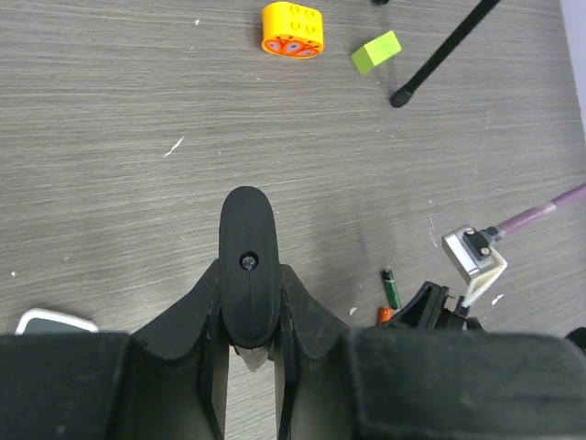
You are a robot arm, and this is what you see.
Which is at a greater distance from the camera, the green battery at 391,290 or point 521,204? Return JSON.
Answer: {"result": "point 521,204"}
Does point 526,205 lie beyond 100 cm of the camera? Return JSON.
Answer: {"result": false}
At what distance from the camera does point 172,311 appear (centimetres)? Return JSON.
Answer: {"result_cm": 9.3}
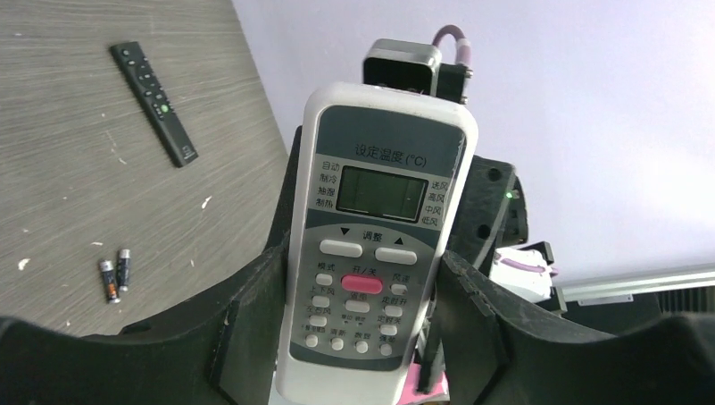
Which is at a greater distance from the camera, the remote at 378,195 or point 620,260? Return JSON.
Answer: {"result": "point 620,260"}
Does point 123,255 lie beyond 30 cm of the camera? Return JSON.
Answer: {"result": true}
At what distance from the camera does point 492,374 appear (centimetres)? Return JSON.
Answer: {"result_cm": 7.3}
